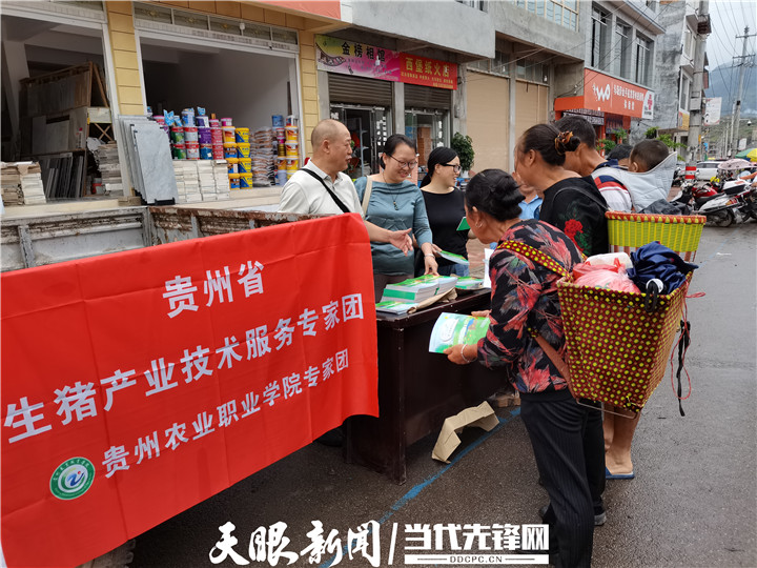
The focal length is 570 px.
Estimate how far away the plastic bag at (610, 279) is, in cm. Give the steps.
Endpoints: (573, 282), (639, 291)
True size: about 21.7 cm
Size in pixels = sqrt((639 - 573)^2 + (291 - 282)^2) = 67 px
Distance = focal length * true size / size in pixels = 570 * 21.7 / 67 = 184.6 cm
